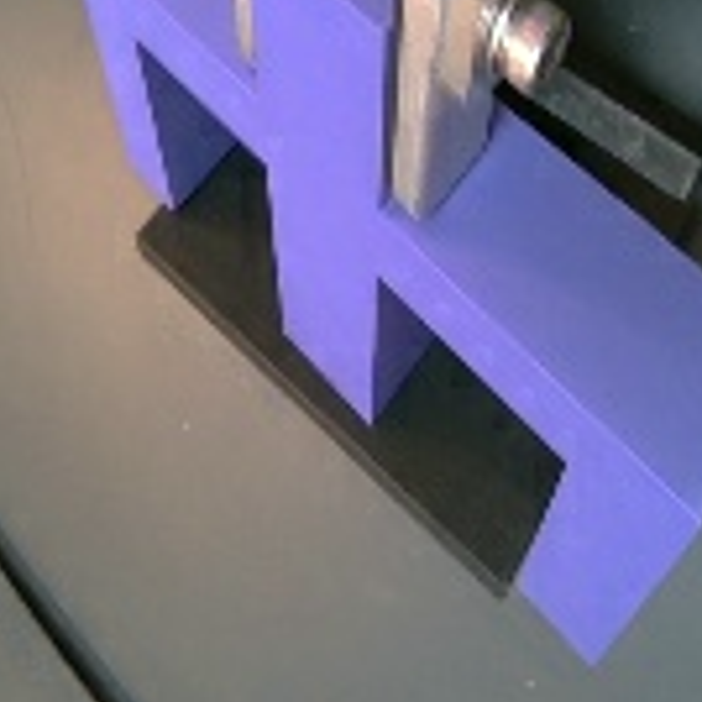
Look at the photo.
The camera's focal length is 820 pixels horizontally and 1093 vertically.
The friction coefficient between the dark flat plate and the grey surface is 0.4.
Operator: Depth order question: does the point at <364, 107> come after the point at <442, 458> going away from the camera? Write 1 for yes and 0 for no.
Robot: 0
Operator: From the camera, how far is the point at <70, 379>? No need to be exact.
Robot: It's about 12 inches away.
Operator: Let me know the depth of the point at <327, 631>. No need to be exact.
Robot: Roughly 10 inches.
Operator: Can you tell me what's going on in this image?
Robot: A close-up shows a purple-blue structure with rectangular openings standing over a thin dark plate on a grey surface, with a metallic bolt-like part near the top.
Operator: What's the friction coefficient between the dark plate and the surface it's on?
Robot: The friction coefficient between them is 0.4.
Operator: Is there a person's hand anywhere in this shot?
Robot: No, no hand is visible.
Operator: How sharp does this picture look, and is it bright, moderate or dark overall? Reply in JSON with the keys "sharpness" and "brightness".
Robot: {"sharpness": "slightly blurry", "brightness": "moderate"}
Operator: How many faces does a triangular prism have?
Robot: Five faces.
